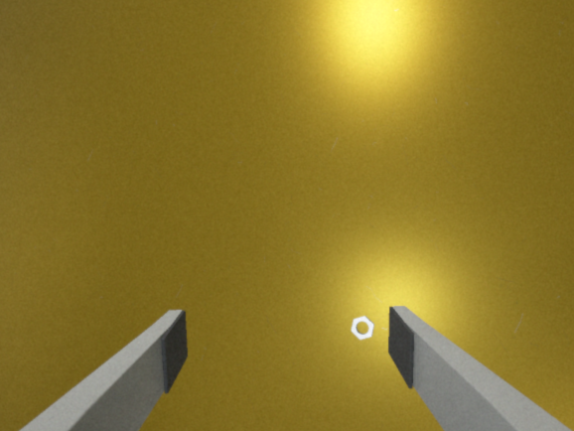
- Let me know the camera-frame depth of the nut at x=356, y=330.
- 11.7 inches.
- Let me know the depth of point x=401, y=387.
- 11.3 inches.
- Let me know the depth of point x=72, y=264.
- 16.4 inches.
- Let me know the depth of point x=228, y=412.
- 12.8 inches.
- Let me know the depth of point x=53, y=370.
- 15.5 inches.
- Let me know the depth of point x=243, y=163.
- 14.7 inches.
